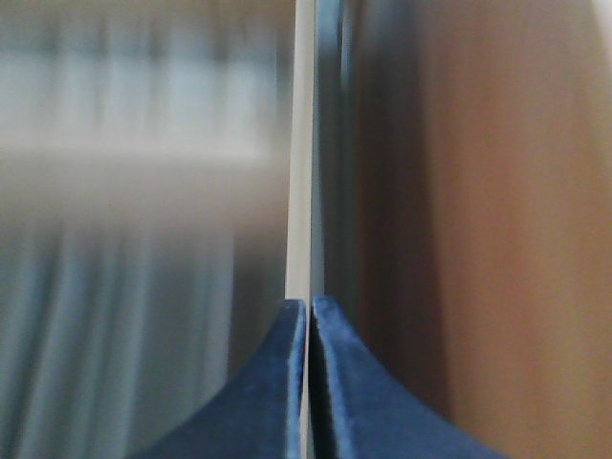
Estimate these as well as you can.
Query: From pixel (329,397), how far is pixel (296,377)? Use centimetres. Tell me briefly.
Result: Best guess: 0.8 cm.
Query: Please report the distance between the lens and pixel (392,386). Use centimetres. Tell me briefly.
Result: Roughly 7.9 cm.
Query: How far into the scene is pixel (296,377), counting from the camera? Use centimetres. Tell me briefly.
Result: 8.3 cm.
